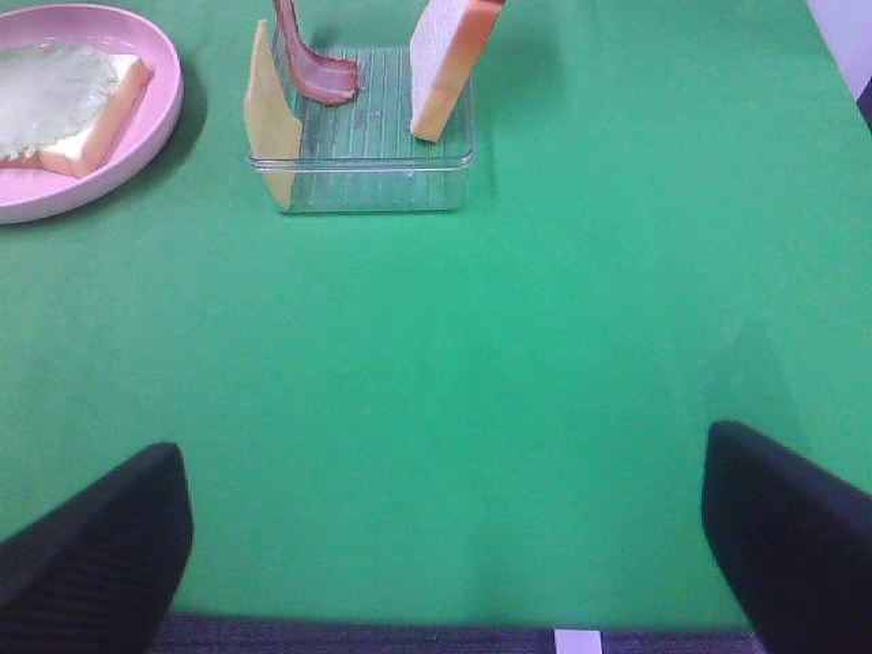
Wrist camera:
How far must the arm move sideways so the gripper is aligned with the pink plate located at <32, 194> in cm? Round it.
25 to the left
Please report the left/right offset of the bacon strip located at <322, 78> from the gripper. In cm, please. Round it.
7 to the left
how far forward must the claw go to be level with the bacon strip located at <322, 78>
In cm, please. Round it. Number only.
43
what depth is the pink plate located at <32, 194> at
In cm, please. Round it. Number only.
44
How far vertically does the bacon strip located at <322, 78> sit from the gripper's forward line, in the gripper's own frame in cm? Round it.
5 up
